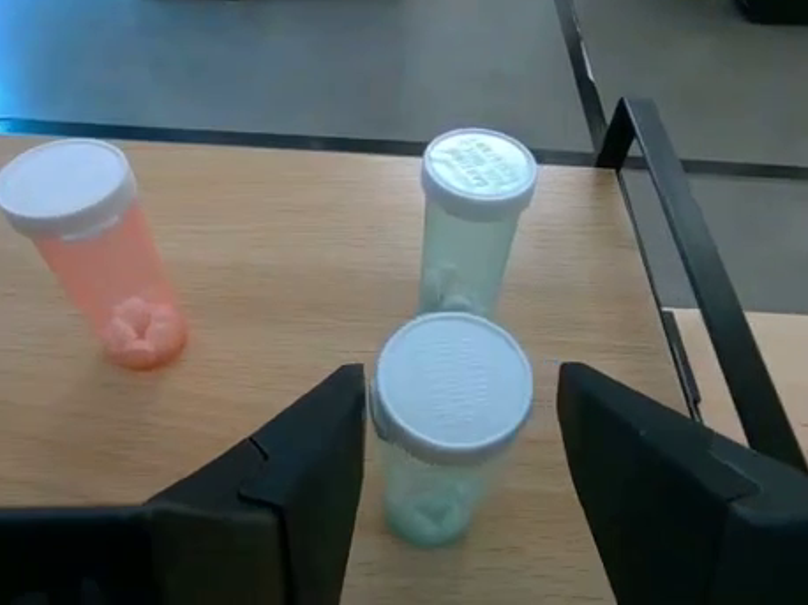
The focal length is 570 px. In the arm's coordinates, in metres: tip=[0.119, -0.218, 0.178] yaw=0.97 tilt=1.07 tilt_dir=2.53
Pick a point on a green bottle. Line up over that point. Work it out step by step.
Green bottle: at (441, 433)
Going straight down, the gripper lands at: (473, 384)
Offset right in the image: about -0.008 m
Offset up in the image: about -0.016 m
Image right, in the arm's axes = (cos(yaw), sin(yaw)) = (cos(0.97), sin(0.97)) = (0.565, 0.825)
Image up, in the arm's axes = (-sin(yaw), cos(yaw)) = (-0.825, 0.565)
Move = offset right * image right + offset up * image up = -0.008 * (0.565, 0.825) + (-0.016) * (-0.825, 0.565) = (0.009, -0.016) m
Goal = tip + move = (0.119, -0.218) + (0.009, -0.016) = (0.128, -0.234) m
Distance to move = sqrt(0.009^2 + (-0.016)^2) = 0.018 m
Lined up before moving (within 0.02 m)? 0.018 < 0.02, so yes
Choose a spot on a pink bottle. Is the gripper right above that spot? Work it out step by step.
Pink bottle: at (89, 251)
Going straight down, the gripper lands at: (473, 384)
Offset right in the image: about -0.082 m
Offset up in the image: about 0.028 m
Image right, in the arm's axes = (cos(yaw), sin(yaw)) = (cos(0.97), sin(0.97)) = (0.565, 0.825)
Image up, in the arm's axes = (-sin(yaw), cos(yaw)) = (-0.825, 0.565)
Move = offset right * image right + offset up * image up = -0.082 * (0.565, 0.825) + 0.028 * (-0.825, 0.565) = (-0.069, -0.052) m
Goal = tip + move = (0.119, -0.218) + (-0.069, -0.052) = (0.050, -0.270) m
Distance to move = sqrt((-0.069)^2 + (-0.052)^2) = 0.086 m
Lined up (within 0.02 m)? 0.086 >= 0.02, so no
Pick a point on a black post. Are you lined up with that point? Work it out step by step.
Black post: at (711, 277)
Going straight down, the gripper lands at: (473, 384)
Offset right in the image: about 0.068 m
Offset up in the image: about 0.044 m
Image right, in the arm's axes = (cos(yaw), sin(yaw)) = (cos(0.97), sin(0.97)) = (0.565, 0.825)
Image up, in the arm's axes = (-sin(yaw), cos(yaw)) = (-0.825, 0.565)
Move = offset right * image right + offset up * image up = 0.068 * (0.565, 0.825) + 0.044 * (-0.825, 0.565) = (0.002, 0.081) m
Goal = tip + move = (0.119, -0.218) + (0.002, 0.081) = (0.121, -0.137) m
Distance to move = sqrt(0.002^2 + 0.081^2) = 0.081 m
Lined up (within 0.02 m)? 0.081 >= 0.02, so no
